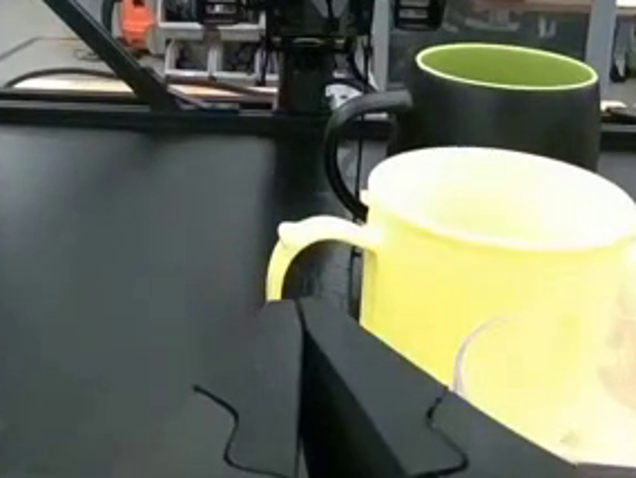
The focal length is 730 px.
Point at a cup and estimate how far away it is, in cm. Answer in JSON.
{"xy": [492, 97], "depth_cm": 30.3}
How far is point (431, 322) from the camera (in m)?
0.22
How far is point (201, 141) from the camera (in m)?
0.67
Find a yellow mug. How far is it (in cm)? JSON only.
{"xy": [460, 193], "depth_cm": 25.7}
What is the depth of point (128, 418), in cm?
32.5
